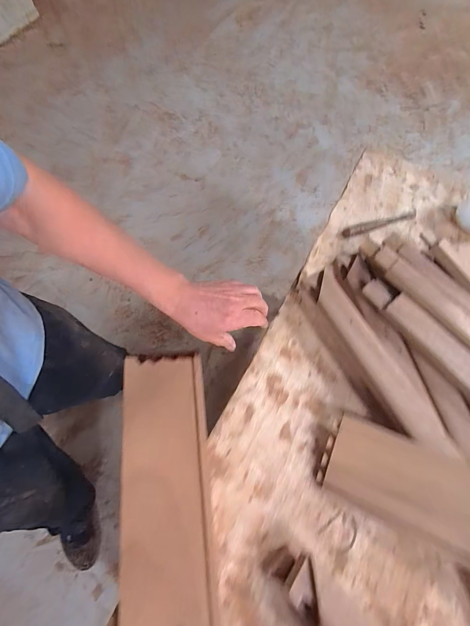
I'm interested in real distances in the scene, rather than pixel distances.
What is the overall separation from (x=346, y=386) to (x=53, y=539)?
109.2 cm

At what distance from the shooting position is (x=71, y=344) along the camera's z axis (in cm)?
58.6

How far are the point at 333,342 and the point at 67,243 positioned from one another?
0.438m

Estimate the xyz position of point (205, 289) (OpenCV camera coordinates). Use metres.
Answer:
(-0.043, -0.041, 0.426)

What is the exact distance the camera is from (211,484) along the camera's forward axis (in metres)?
0.468

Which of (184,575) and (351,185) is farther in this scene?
(351,185)

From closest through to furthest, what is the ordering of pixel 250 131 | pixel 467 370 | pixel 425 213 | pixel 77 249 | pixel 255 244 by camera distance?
pixel 77 249 → pixel 467 370 → pixel 425 213 → pixel 255 244 → pixel 250 131

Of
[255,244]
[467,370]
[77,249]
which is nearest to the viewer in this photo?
[77,249]

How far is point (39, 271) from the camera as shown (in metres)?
1.320

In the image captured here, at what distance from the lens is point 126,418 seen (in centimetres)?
47.8

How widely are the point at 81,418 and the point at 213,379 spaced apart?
1.595 ft

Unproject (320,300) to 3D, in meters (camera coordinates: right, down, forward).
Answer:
(0.141, -0.029, 0.511)

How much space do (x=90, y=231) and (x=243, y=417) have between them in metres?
0.353

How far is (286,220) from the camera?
59.11 inches

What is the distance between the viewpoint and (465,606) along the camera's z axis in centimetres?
45.1

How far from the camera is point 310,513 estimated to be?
18.48 inches

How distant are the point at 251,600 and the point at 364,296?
462 millimetres

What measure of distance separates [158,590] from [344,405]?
1.128 ft

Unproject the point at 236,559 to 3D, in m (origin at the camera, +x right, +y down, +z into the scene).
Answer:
(0.001, 0.318, 0.451)

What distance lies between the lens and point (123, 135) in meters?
1.575

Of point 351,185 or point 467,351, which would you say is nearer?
point 467,351

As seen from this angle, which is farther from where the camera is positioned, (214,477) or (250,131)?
(250,131)

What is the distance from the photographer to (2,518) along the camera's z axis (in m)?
0.638
